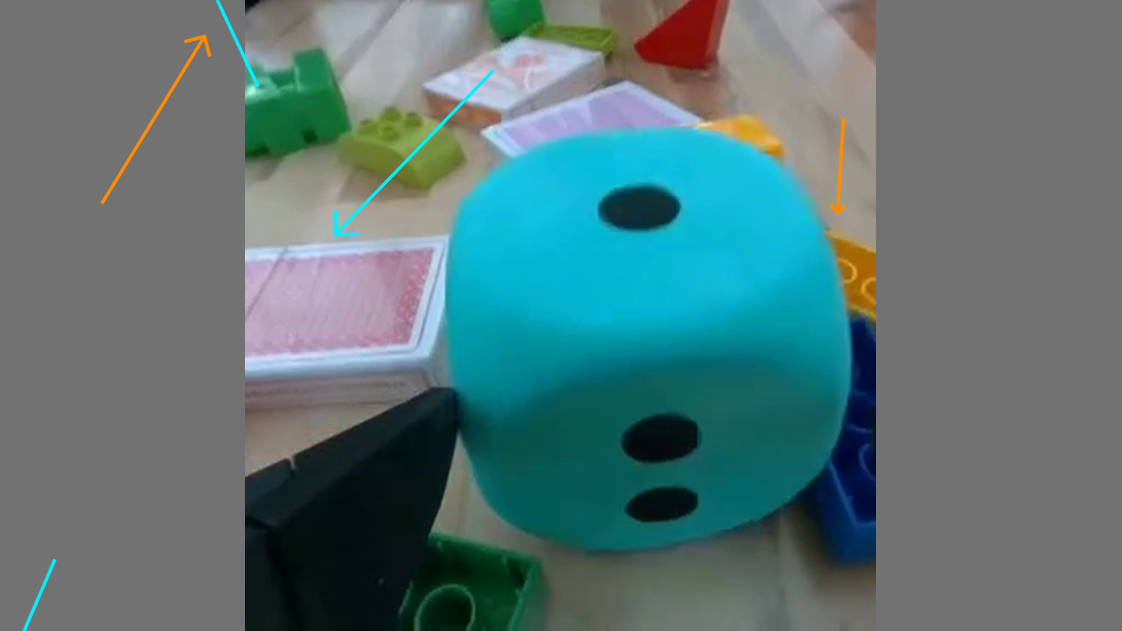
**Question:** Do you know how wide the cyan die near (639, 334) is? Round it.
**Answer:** That'd be about 0.07m.

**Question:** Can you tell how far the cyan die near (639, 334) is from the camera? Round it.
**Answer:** That's 0.09m.

